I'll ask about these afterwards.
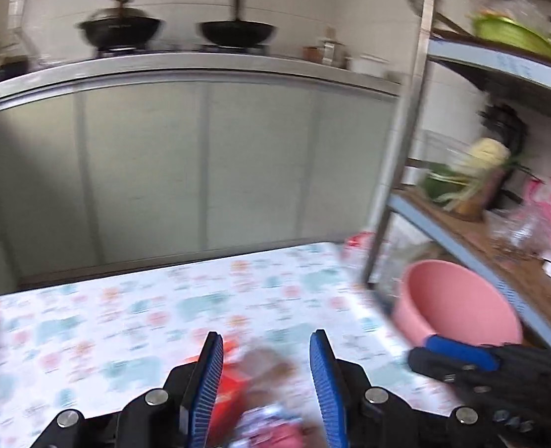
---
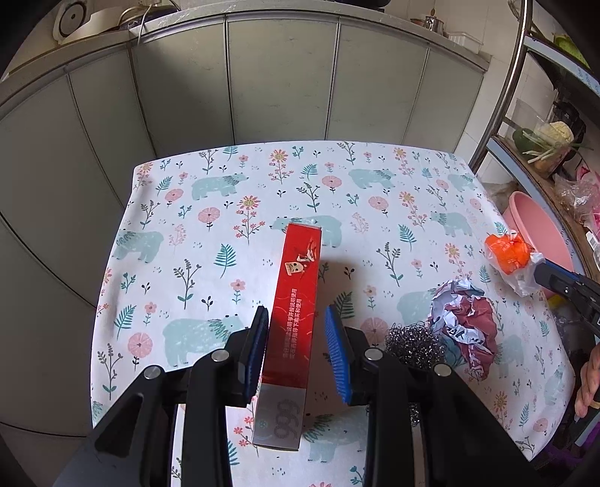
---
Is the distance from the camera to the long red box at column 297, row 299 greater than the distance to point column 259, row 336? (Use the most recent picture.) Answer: Yep.
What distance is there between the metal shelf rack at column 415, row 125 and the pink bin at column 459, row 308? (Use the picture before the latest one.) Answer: The direct distance between the metal shelf rack at column 415, row 125 and the pink bin at column 459, row 308 works out to 16.4 inches.
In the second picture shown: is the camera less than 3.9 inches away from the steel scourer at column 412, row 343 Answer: Nope.
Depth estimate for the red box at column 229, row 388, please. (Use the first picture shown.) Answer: The distance between the lens and the red box at column 229, row 388 is 8.5 inches.
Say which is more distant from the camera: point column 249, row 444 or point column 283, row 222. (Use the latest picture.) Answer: For point column 249, row 444 versus point column 283, row 222, the deeper object is point column 283, row 222.
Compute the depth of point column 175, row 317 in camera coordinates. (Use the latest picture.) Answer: Measured from the camera, point column 175, row 317 is 6.1 inches away.
